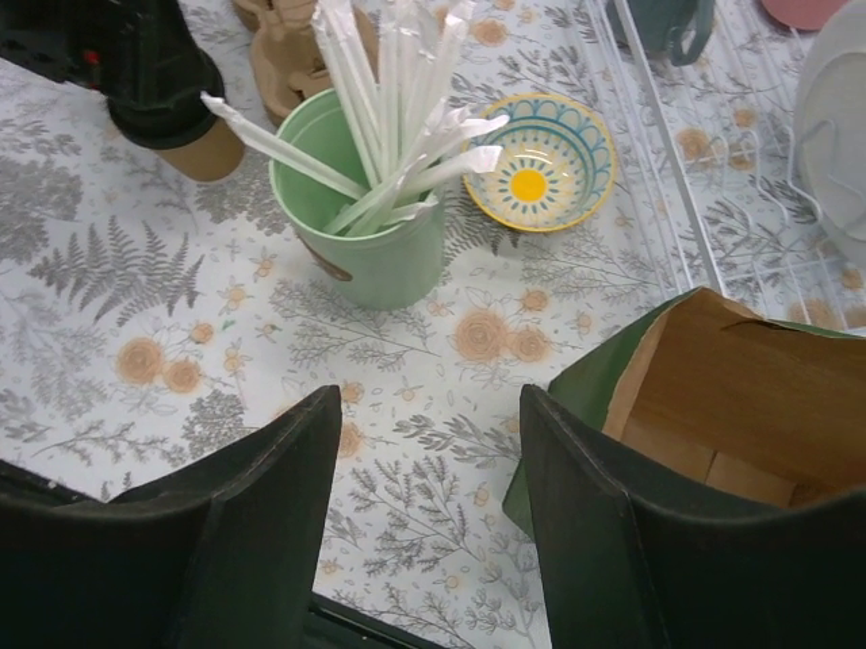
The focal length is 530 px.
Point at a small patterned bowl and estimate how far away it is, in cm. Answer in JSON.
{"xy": [551, 179], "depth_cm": 46.6}
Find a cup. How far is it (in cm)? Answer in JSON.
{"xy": [383, 271], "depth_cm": 36.2}
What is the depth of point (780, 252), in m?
0.458
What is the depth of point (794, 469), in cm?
38.0
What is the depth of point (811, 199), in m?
0.453
